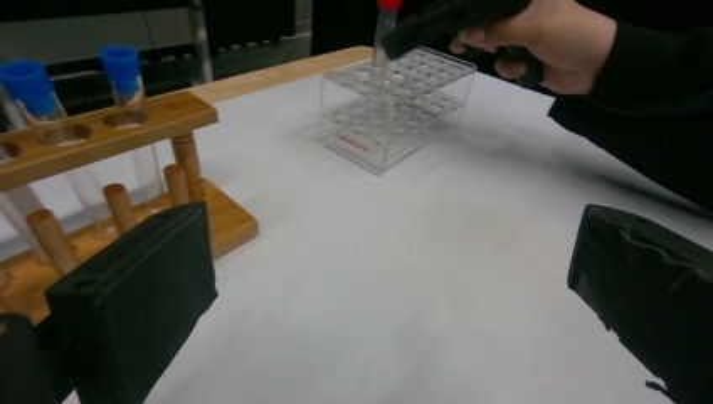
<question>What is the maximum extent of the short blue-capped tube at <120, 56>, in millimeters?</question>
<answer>24 millimeters or so.</answer>
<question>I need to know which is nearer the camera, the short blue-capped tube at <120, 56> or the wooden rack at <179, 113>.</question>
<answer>The short blue-capped tube sits closer.</answer>
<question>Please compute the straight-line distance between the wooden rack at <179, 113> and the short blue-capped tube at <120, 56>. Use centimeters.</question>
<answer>Somewhere around 4.1 centimeters.</answer>
